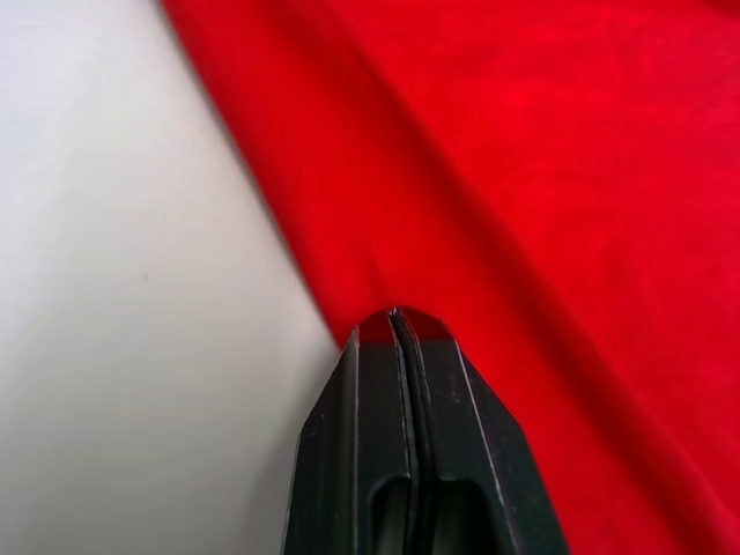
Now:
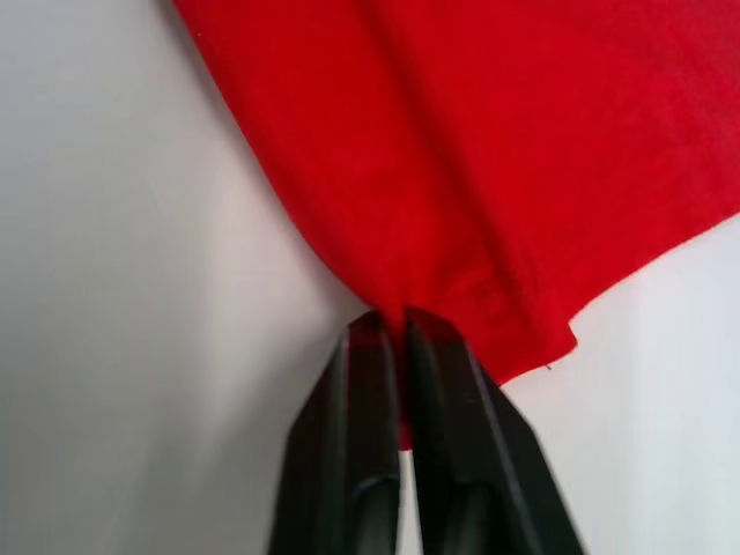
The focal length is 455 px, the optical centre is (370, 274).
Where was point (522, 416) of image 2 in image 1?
on the gripper
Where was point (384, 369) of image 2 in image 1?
on the gripper
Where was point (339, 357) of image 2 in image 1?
on the gripper
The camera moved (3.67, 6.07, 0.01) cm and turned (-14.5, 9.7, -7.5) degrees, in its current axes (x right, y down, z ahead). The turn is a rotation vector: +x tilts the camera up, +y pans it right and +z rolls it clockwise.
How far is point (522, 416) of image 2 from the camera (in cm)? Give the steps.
Same point in image 1: it moves with the camera, so can't triangulate
Estimated depth: about 6.8 cm
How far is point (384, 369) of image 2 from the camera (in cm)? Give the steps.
Same point in image 1: it moves with the camera, so can't triangulate
Estimated depth: about 7.1 cm
